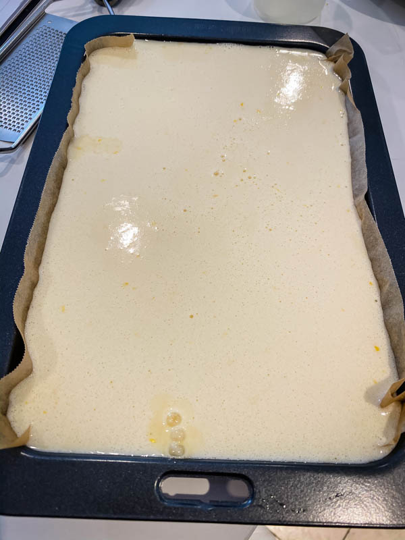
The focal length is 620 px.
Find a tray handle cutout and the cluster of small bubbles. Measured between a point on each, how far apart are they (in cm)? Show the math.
Tray handle cutout: at (204, 490), depth ≈ 46.3 cm
Cluster of small bubbles: at (175, 435), depth ≈ 47.5 cm
Gap in the image plane ≈ 4.4 cm
Depth gap = 47.5 − 46.3 = 1.2 cm
Distance = √(gap in the image plane² + depth gap²) = √(4.4² + 1.2²) = 4.6 cm
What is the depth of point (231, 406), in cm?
49.0
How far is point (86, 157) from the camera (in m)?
0.596
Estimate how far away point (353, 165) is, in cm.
60.5
